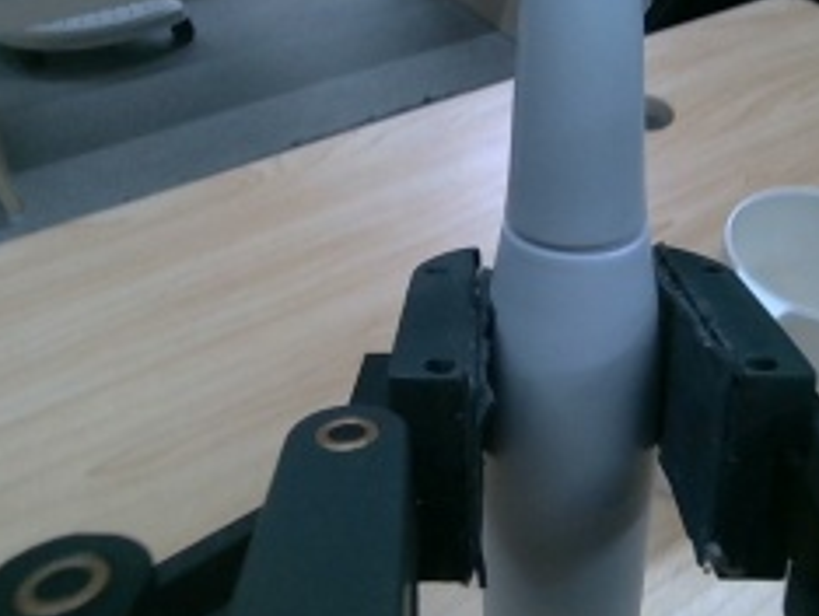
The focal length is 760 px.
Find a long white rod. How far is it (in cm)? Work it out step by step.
Location: (572, 278)
Endpoints: (495, 268), (649, 271)
Size in pixels = √((649 - 495)² + (271 - 268)²) = 154 px
Real size ≈ 1.8 cm
Depth = focal length × real size / size in pixels = 760 × 1.8 / 154 = 8.9 cm
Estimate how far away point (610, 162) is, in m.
0.08
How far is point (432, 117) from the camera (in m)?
0.53
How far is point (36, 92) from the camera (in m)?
1.66
